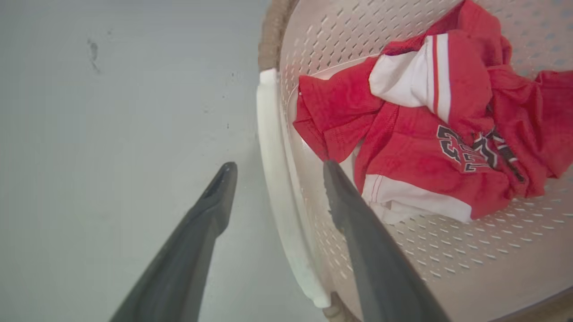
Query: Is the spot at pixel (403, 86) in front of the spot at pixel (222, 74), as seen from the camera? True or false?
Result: True
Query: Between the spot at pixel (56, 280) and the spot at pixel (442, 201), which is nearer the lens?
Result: The spot at pixel (442, 201)
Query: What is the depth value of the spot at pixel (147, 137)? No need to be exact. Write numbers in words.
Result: Twenty-eight centimetres
